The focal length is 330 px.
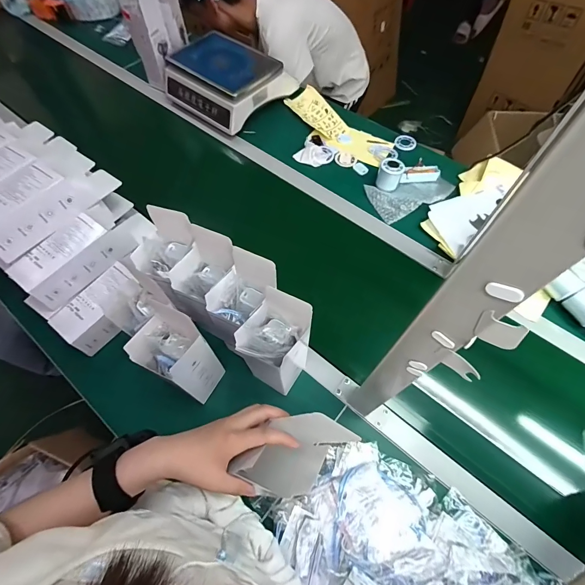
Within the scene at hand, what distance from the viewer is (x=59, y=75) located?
4.707ft

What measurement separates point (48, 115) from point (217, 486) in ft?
6.499

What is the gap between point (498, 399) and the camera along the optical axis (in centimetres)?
88.9

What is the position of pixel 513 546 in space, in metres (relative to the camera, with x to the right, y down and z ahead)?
(0.324, 0.373, 0.485)

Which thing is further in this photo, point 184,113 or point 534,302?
point 184,113

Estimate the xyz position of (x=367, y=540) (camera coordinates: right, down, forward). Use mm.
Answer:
(106, 352, 469)

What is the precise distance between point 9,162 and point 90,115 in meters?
1.257

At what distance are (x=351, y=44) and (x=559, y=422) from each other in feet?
4.508

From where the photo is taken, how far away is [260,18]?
1.105 metres

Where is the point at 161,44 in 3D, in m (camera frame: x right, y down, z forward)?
(-0.365, -0.691, 0.921)

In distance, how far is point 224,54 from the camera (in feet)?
2.948

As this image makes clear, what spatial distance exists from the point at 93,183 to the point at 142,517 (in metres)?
0.593

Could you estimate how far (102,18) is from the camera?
1.201 metres

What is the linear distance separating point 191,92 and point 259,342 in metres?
0.794

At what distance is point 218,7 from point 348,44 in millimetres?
475

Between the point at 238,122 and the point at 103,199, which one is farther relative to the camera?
the point at 238,122

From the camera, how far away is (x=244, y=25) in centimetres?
117.0

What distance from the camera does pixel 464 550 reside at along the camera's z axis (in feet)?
1.543

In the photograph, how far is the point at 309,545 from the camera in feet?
1.544

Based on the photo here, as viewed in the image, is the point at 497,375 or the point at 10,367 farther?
the point at 10,367

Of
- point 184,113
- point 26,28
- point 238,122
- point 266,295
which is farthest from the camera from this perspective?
point 26,28

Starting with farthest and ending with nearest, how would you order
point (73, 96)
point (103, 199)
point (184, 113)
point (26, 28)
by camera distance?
point (73, 96) → point (26, 28) → point (184, 113) → point (103, 199)

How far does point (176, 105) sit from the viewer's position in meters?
0.993
